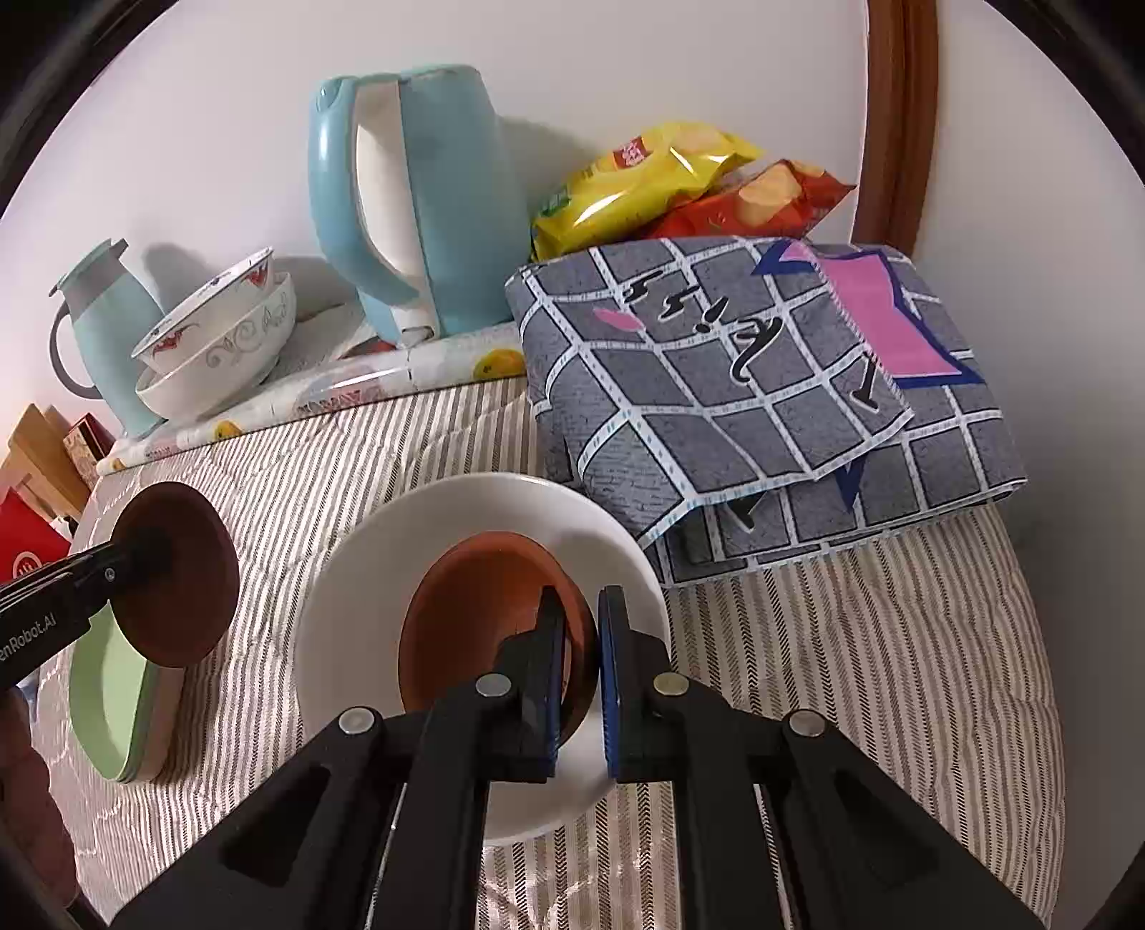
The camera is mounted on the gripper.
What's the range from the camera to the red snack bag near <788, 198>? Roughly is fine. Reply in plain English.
The camera sees the red snack bag near <788, 198> at a depth of 197mm.
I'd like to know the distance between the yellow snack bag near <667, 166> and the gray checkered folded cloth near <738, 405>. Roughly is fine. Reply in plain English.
Taking depth into account, the yellow snack bag near <667, 166> and the gray checkered folded cloth near <738, 405> are 198mm apart.
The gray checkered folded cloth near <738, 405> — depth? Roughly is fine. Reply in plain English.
The camera is separated from the gray checkered folded cloth near <738, 405> by 187mm.
